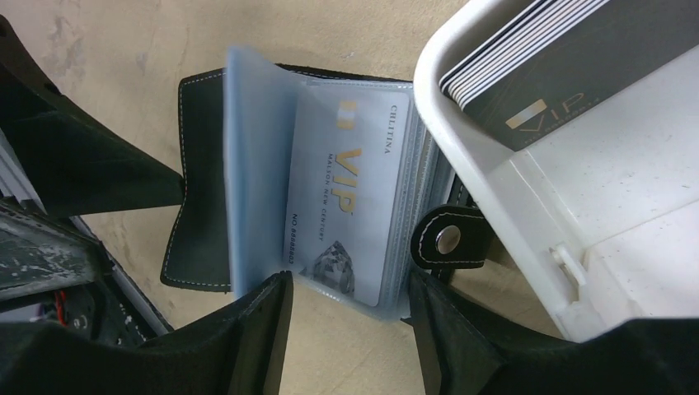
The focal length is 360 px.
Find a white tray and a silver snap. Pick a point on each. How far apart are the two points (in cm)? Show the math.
White tray: pixel (586, 197), depth: about 12.3 cm
Silver snap: pixel (450, 234), depth: about 12.2 cm
Gap across the image: about 4.9 cm
Depth gap = 12.3 - 12.2 = 0.1 cm
Distance = sqrt(gap across the image^2 + depth gap^2) = sqrt(4.9^2 + 0.1^2) = 4.9 cm
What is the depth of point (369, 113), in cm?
13.3
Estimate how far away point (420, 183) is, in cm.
12.7
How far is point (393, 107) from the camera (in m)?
0.126
